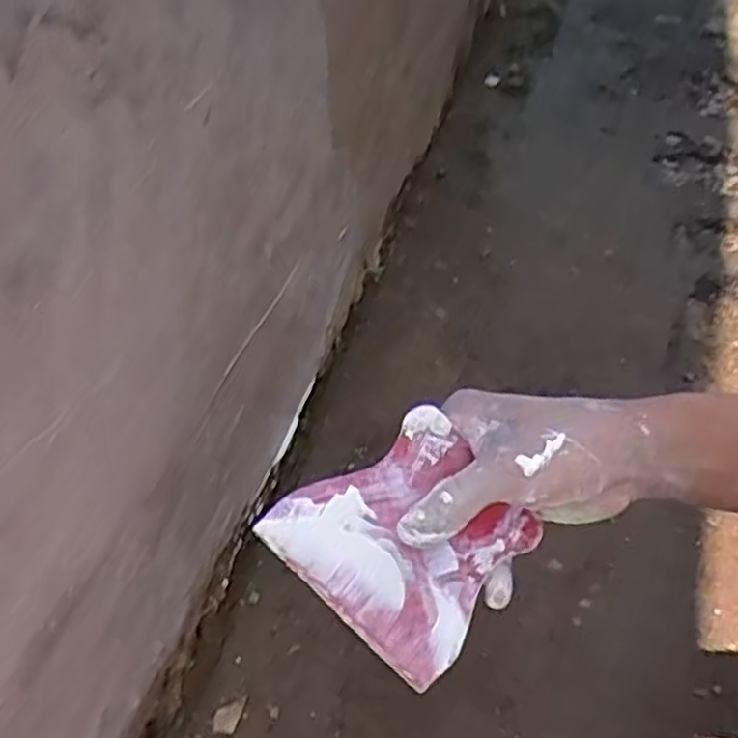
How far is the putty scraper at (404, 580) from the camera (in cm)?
40.3
